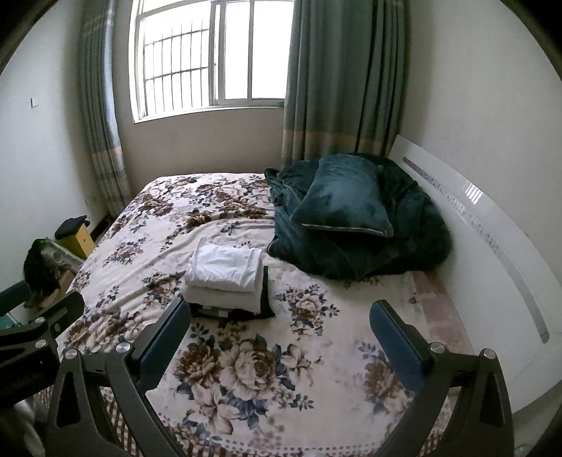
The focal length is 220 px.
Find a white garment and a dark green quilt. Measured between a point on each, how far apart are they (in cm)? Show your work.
White garment: at (231, 269), depth ≈ 74.4 cm
Dark green quilt: at (420, 243), depth ≈ 86.9 cm
Difference across the image ≈ 84.0 cm
Depth difference = 86.9 - 74.4 = 12.5 cm
Total distance = sqrt(difference across the image^2 + depth difference^2) = sqrt(84.0^2 + 12.5^2) = 84.9 cm
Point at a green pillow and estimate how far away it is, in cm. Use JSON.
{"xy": [342, 200], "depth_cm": 90.5}
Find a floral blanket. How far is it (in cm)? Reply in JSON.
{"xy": [299, 381], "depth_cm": 59.2}
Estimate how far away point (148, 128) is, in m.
1.484
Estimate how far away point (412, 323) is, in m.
0.737
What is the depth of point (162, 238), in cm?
102.4
